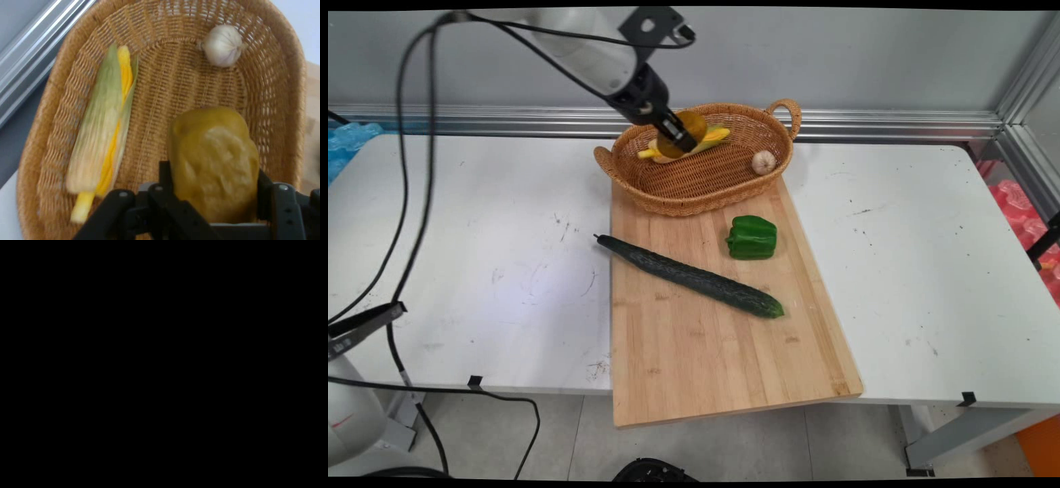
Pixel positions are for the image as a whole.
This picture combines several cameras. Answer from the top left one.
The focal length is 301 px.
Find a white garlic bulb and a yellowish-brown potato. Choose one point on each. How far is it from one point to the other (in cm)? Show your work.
White garlic bulb: pixel (223, 45), depth ≈ 34.0 cm
Yellowish-brown potato: pixel (214, 160), depth ≈ 14.2 cm
Difference in the image plane ≈ 11.2 cm
Depth difference = 34.0 - 14.2 = 19.8 cm
Distance = √(difference in the image plane² + depth difference²) = √(11.2² + 19.8²) = 22.7 cm
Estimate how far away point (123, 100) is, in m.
0.335
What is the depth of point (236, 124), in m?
0.152
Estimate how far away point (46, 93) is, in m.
0.317
